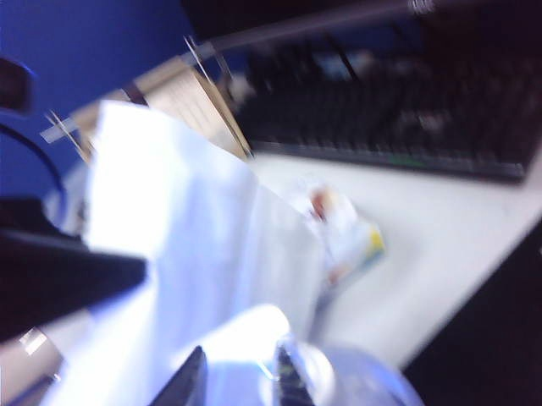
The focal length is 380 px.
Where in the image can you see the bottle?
(373, 381)

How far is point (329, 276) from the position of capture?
303mm

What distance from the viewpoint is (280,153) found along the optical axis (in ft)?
1.721

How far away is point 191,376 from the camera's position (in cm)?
8.3

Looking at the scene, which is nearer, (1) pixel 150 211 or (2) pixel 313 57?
(1) pixel 150 211

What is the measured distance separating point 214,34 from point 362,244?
1.212 feet

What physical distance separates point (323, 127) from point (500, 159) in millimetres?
201

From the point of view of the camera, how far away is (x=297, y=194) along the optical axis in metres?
0.319

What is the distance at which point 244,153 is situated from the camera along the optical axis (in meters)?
0.555

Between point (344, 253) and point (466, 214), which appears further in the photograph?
point (466, 214)

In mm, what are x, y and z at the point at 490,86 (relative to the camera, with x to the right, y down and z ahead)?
(208, -112, 375)

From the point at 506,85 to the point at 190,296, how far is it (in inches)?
14.26

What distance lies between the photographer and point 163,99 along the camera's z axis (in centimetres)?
51.4

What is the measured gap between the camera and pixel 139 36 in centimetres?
70.1

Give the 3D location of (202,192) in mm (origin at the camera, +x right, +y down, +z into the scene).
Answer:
(-30, -4, 160)

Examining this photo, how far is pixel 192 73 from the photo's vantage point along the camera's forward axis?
1.704 ft

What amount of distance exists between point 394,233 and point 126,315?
27.0 centimetres

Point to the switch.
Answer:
[252,328]
